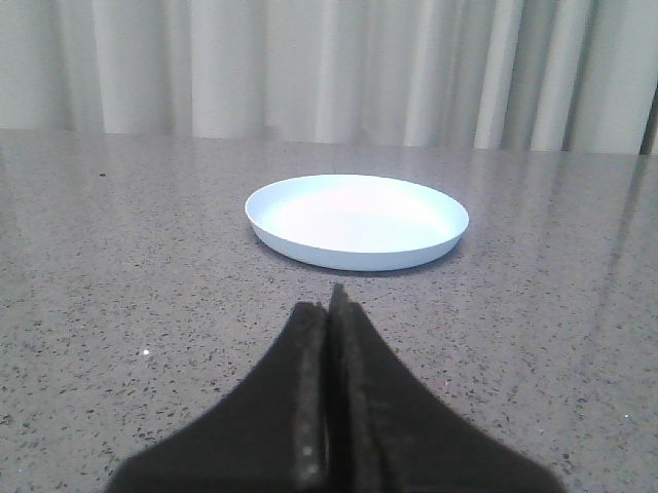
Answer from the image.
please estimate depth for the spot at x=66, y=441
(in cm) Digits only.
20.6
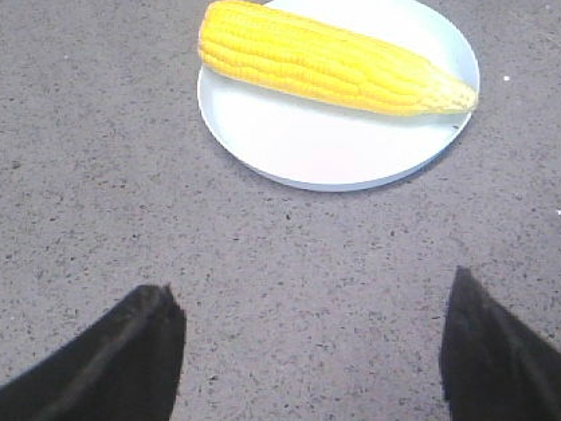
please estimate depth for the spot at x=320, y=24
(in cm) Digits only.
40.6
